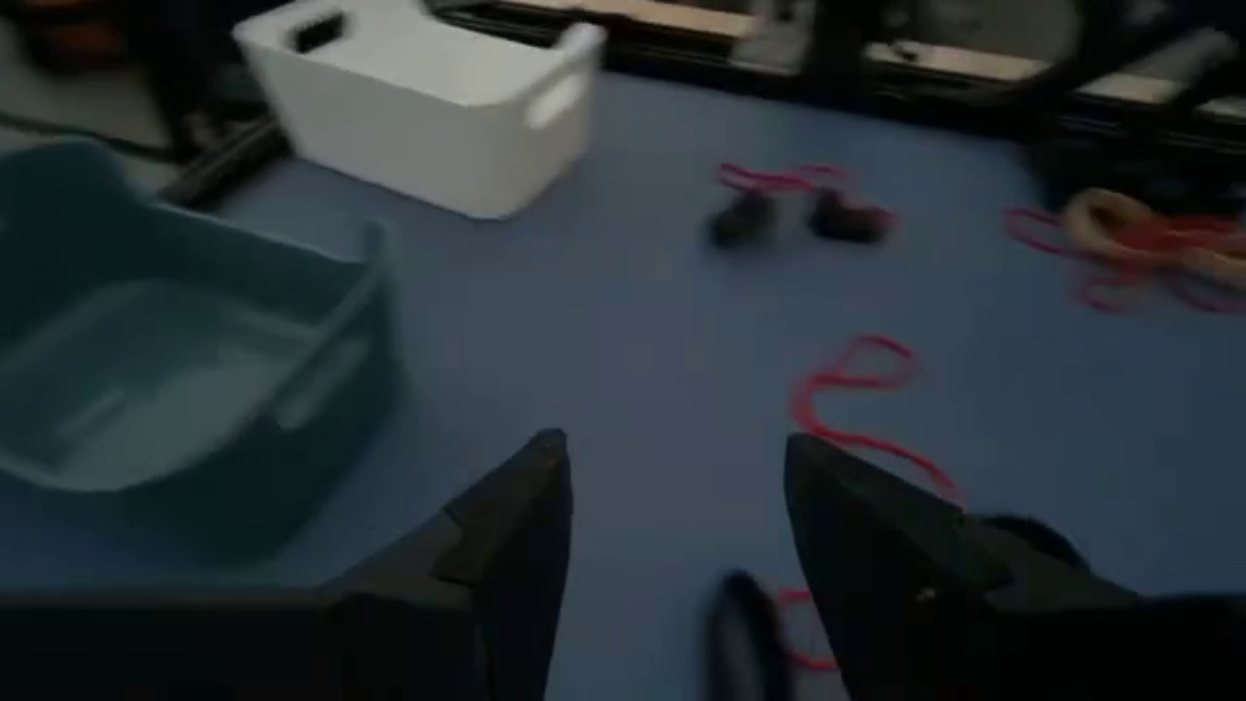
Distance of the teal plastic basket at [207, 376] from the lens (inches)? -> Estimated at 11.8 inches.
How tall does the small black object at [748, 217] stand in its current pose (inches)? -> It stands 0.7 inches high.
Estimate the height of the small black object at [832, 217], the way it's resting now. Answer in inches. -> Its top is 0.9 inches up.
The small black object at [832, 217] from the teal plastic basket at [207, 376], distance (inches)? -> It comes to 14.0 inches.
